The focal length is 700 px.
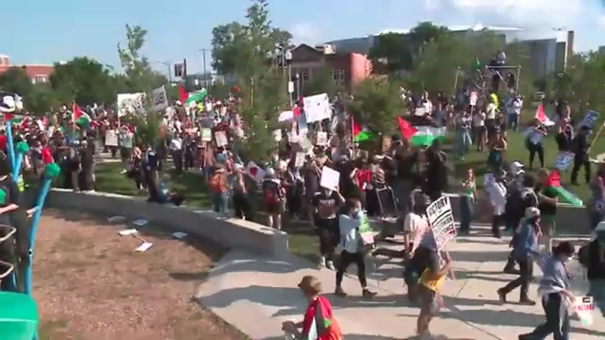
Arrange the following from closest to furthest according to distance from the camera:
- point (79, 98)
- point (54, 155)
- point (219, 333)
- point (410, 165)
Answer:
point (219, 333)
point (410, 165)
point (54, 155)
point (79, 98)

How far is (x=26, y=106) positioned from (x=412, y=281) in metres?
38.1

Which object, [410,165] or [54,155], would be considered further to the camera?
[54,155]

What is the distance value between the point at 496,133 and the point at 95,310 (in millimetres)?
13021

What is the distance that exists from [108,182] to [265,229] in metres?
10.6

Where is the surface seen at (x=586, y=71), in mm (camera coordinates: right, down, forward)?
(9615, -3338, 23797)

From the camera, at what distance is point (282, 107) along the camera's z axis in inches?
797

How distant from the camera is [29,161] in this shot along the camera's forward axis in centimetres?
2236

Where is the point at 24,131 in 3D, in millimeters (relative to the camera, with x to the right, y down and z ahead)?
(-10722, -1506, 27125)

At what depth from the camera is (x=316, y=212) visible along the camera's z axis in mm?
11406

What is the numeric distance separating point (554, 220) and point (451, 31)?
52427 millimetres

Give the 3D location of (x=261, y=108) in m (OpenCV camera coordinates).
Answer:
(-1.10, -1.64, 18.84)

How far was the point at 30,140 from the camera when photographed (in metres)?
22.6

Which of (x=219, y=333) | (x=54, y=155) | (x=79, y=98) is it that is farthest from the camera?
(x=79, y=98)

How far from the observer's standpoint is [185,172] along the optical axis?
73.9 feet

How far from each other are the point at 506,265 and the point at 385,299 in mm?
2175

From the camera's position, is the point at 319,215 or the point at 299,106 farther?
the point at 299,106

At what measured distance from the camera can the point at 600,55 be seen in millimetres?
27188

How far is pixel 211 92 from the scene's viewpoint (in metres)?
46.9

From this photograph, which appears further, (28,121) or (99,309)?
(28,121)

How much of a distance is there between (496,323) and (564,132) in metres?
9.81

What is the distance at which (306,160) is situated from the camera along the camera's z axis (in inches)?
589

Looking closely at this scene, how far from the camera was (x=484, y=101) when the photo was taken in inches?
966
